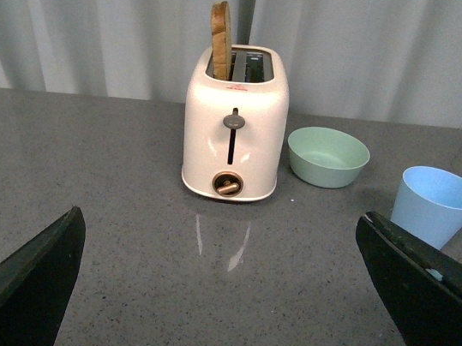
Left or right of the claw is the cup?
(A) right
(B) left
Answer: (A)
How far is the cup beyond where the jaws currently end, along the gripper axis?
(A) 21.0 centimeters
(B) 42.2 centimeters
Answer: (A)
